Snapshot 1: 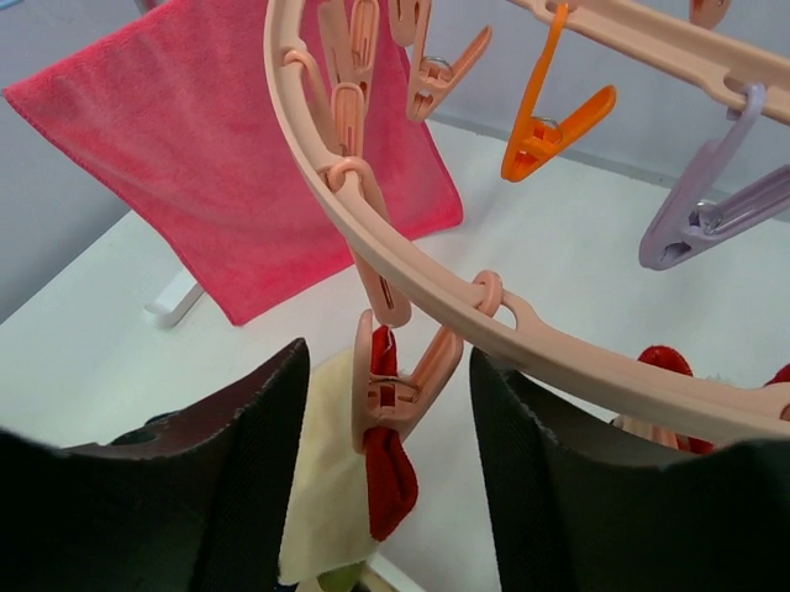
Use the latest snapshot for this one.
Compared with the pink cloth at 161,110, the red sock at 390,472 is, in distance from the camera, closer.
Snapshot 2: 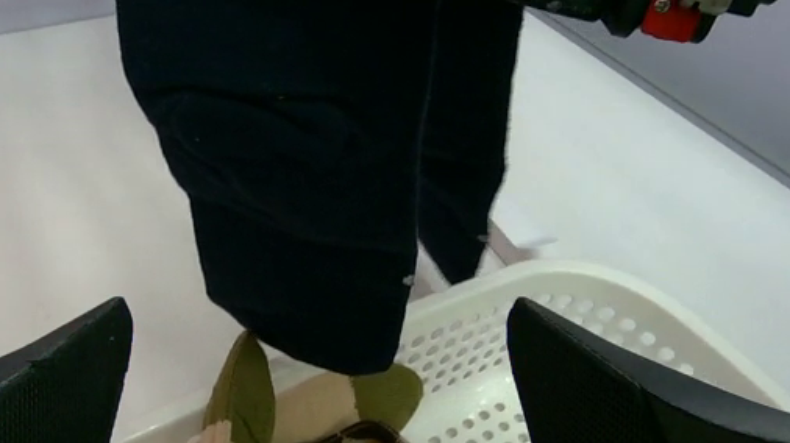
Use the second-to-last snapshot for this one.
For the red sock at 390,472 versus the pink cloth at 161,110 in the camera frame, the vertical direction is down.
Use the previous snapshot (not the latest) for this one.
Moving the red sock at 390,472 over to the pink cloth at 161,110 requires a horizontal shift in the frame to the left.
